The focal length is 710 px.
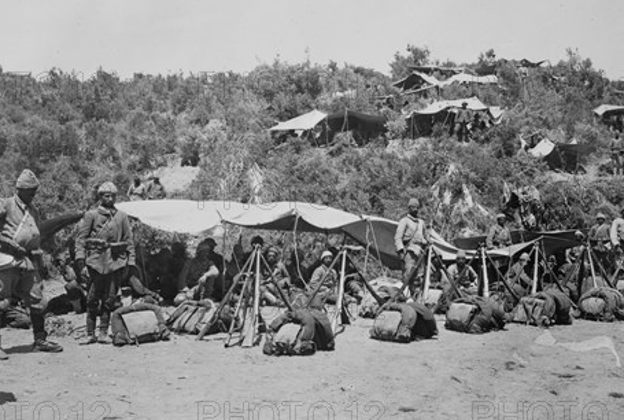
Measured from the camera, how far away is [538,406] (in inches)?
229

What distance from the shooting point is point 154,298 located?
9.17 metres

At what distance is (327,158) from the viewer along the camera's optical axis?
23.7m

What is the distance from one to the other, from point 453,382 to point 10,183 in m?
15.6

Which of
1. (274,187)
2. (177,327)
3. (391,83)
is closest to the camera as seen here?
(177,327)

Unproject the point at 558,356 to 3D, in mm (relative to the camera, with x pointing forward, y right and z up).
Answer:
(7728, 2744, -1622)

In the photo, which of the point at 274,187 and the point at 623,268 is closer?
the point at 623,268

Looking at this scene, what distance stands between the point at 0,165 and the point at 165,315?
43.5 feet

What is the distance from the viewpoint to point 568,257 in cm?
1347

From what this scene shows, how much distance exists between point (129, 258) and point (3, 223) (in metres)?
1.48

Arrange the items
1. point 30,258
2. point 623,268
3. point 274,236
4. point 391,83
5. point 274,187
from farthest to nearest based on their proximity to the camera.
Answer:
point 391,83 → point 274,187 → point 274,236 → point 623,268 → point 30,258

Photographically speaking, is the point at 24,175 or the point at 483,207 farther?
the point at 483,207

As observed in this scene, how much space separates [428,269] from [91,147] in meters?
16.6

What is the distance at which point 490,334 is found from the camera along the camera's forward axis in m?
9.10

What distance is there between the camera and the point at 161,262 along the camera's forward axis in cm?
1223

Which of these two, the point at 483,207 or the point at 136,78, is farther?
the point at 136,78

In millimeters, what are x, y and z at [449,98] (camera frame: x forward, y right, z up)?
(31977, 6204, 5048)

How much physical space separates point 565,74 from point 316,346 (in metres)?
37.8

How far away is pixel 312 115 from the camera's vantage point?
2702 centimetres

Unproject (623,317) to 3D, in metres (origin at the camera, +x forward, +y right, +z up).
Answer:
(10.10, 4.53, -1.56)

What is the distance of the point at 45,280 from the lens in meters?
13.8

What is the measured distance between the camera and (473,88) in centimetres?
3525

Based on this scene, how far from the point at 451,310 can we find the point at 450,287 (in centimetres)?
91
